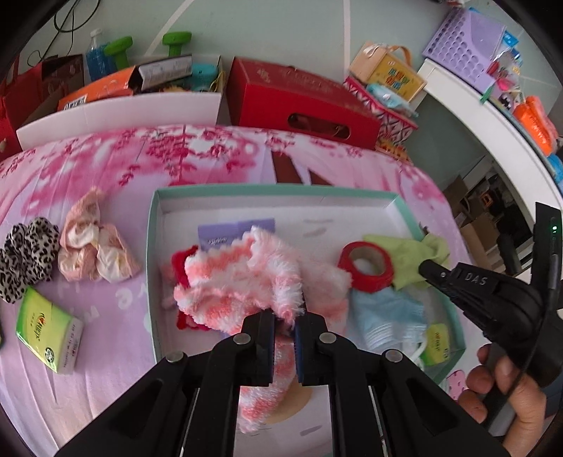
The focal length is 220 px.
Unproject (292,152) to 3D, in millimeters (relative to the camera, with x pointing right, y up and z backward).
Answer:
(17, 123, -280)

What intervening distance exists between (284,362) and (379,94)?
61.0 cm

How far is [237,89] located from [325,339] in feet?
1.432

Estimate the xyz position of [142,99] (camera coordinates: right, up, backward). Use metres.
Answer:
(-0.195, 0.201, -0.209)

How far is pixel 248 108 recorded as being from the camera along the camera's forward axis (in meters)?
0.320

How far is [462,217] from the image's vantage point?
1.146m

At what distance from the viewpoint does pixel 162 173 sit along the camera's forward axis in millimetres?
196

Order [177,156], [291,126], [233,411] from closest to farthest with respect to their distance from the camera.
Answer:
[233,411], [177,156], [291,126]

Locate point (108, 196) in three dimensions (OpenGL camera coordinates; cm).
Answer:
(-17.1, 4.6, -16.2)

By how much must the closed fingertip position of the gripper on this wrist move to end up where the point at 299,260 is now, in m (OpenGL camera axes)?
(0.012, 0.023, -0.004)

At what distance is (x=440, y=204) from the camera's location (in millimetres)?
369

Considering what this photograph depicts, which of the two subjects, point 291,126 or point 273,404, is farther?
point 291,126

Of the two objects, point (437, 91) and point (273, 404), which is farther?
point (437, 91)

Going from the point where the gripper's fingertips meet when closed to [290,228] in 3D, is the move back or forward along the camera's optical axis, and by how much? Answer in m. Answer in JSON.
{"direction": "forward", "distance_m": 0.079}

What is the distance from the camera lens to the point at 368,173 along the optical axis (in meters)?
0.316

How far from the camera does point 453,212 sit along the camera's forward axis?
1206 millimetres

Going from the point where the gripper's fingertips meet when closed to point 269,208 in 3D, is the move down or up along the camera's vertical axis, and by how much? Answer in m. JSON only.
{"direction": "up", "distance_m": 0.068}

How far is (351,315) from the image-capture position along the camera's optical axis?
0.172 m

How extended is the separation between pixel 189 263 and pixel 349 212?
19.4cm

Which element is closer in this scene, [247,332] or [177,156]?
[247,332]

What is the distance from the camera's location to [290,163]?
26.6 cm

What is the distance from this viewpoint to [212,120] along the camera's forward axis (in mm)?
283

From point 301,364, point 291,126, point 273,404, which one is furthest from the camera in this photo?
point 291,126

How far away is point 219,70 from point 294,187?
16.41 inches

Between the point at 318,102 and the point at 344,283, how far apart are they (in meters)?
0.368

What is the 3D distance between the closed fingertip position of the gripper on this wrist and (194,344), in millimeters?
71

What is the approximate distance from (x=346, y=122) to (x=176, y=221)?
1.328 ft
